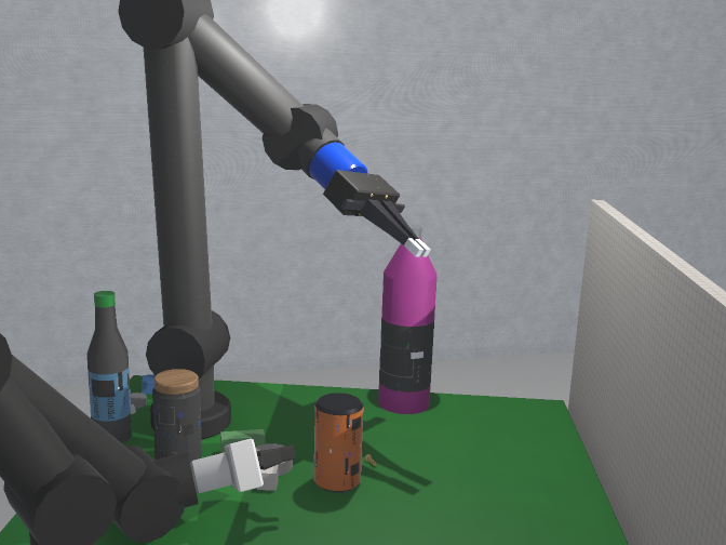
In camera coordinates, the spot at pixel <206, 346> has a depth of 120 centimeters.
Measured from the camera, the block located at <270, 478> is 109 centimeters away.
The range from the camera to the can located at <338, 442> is 107 centimeters.
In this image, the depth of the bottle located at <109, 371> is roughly 117 centimeters.
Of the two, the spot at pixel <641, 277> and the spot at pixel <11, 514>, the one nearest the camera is the spot at pixel <641, 277>.
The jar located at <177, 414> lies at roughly 112 centimeters from the camera.
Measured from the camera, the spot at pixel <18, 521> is 99 centimeters away.
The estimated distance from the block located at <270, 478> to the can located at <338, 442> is 11 centimeters.
